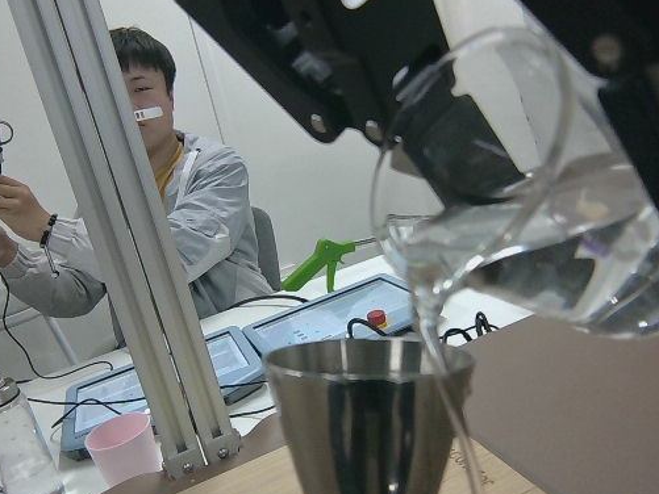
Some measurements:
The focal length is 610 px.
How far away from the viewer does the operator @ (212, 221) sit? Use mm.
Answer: 1279mm
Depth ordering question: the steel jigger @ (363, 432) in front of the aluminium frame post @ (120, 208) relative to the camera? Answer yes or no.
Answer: yes
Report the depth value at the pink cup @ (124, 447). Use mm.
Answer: 677mm
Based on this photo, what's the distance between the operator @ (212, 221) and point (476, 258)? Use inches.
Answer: 46.5in
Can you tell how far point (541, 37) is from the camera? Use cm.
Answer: 11.2cm
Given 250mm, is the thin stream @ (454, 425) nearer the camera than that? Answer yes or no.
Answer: yes
